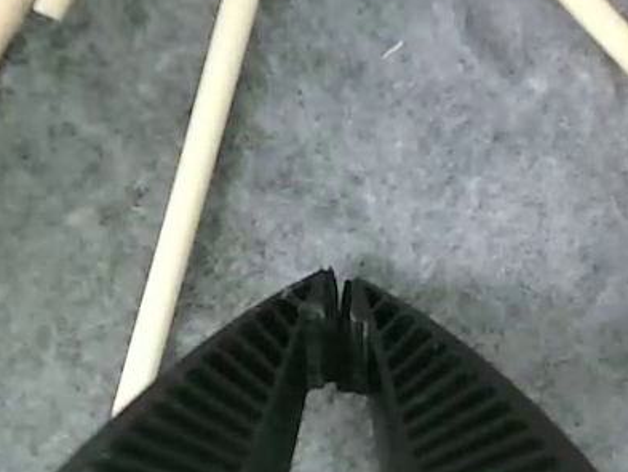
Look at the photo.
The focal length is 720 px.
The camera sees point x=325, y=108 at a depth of 13 centimetres.
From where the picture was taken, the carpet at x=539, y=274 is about 13 centimetres away.
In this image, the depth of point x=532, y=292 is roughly 13 centimetres.
